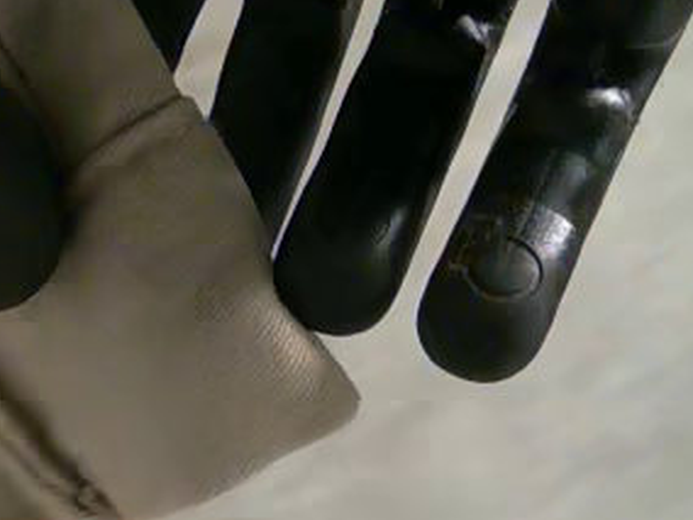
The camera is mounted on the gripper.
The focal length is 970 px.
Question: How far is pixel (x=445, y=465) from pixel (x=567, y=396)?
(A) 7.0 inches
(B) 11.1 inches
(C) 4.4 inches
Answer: (C) 4.4 inches

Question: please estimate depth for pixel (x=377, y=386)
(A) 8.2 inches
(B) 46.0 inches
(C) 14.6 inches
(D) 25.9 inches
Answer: (D) 25.9 inches

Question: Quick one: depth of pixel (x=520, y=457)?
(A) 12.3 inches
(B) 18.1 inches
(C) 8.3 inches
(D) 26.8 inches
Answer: (D) 26.8 inches

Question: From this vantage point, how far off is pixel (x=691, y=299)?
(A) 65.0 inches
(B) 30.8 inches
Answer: (B) 30.8 inches

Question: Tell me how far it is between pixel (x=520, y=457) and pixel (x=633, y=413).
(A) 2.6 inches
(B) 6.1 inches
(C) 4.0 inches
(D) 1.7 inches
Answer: (C) 4.0 inches

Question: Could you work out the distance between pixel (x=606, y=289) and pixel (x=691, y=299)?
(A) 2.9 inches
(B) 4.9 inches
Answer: (A) 2.9 inches

